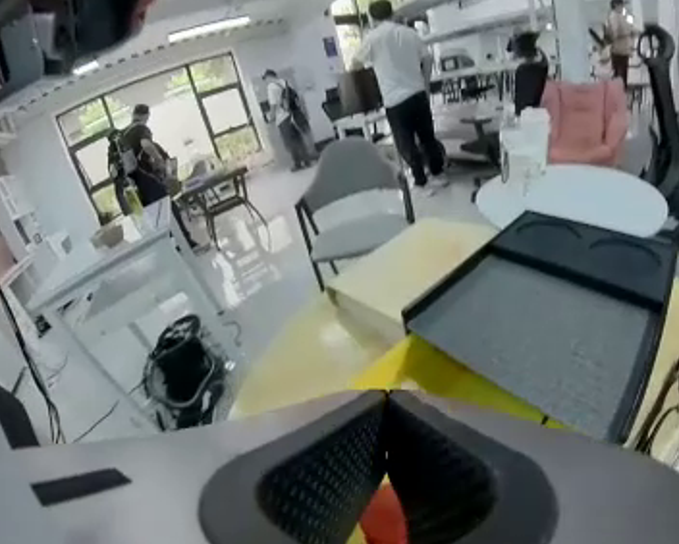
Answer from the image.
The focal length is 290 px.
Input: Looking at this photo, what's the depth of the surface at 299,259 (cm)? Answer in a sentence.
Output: From where the picture was taken, the surface at 299,259 is about 248 centimeters away.
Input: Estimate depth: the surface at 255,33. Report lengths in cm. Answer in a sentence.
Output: The estimated depth of the surface at 255,33 from the camera is 464 centimeters.
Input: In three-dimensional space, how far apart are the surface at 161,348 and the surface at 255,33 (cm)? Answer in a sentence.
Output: Between the surface at 161,348 and the surface at 255,33, the distance is 590 centimeters.
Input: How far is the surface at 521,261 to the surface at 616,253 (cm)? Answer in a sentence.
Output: The 3D distance between the surface at 521,261 and the surface at 616,253 comes to 11 centimeters.
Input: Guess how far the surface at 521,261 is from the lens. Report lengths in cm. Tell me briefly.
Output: The depth at the surface at 521,261 is 29 centimeters.
